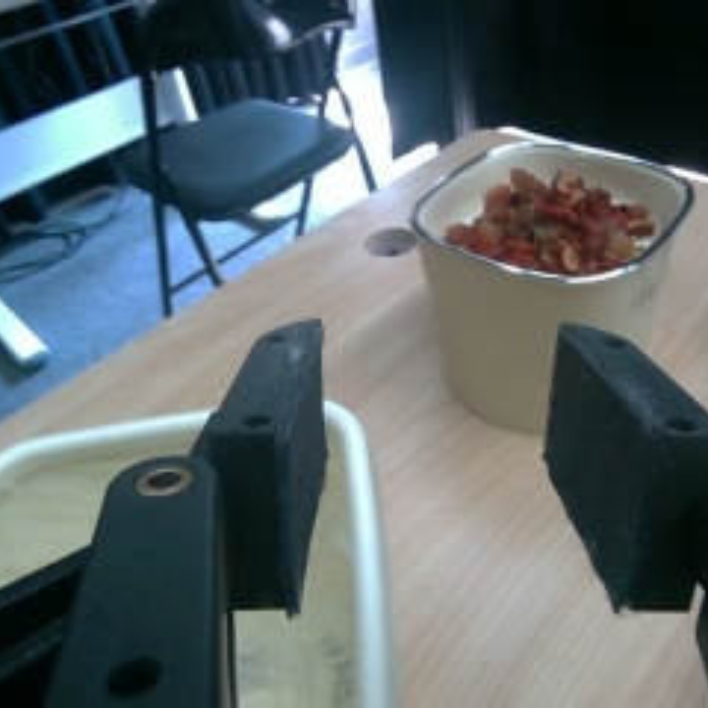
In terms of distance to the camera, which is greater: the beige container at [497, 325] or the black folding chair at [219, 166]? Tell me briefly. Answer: The black folding chair is farther.
